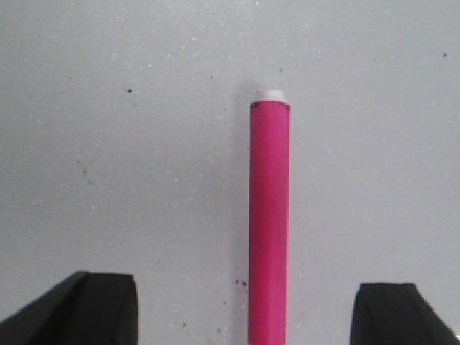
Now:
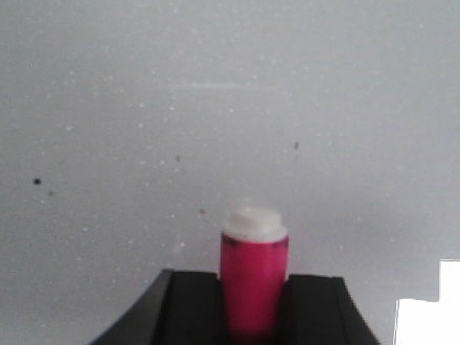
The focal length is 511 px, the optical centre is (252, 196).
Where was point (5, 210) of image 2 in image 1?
[106, 115]
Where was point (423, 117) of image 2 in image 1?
[358, 58]
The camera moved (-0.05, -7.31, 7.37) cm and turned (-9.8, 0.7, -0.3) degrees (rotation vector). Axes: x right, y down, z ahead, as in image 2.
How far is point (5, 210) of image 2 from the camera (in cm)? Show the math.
Match in image 1: (106, 115)
Lens distortion: small
Corrected for the turn = (106, 115) rotated by (9.8, -0.7, 0.3) degrees = (93, 21)
Parallax in y = 21 - 210 = -189 px
Pixels from centre = 21 - 196 = -175 px
Depth = (focal length × move down - pixels from centre × move ahead) / parallax = (511 × (-7.31) - (-175) × 7.37) / (-189) = (-3735.41 - (-1289.75)) / (-189) = -2445.66 / (-189) = 12.9 cm
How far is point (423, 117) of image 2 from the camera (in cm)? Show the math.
Match in image 1: (358, 58)
Lens distortion: small
Corrected for the turn = (358, 58) rotated by (9.8, -0.7, 0.3) degrees = (359, -40)
Parallax in y = -40 - 117 = -157 px
Pixels from centre = -40 - 196 = -236 px
Depth = (focal length × move down - pixels from centre × move ahead) / parallax = (511 × (-7.31) - (-236) × 7.37) / (-157) = (-3735.41 - (-1739.32)) / (-157) = -1996.09 / (-157) = 12.7 cm
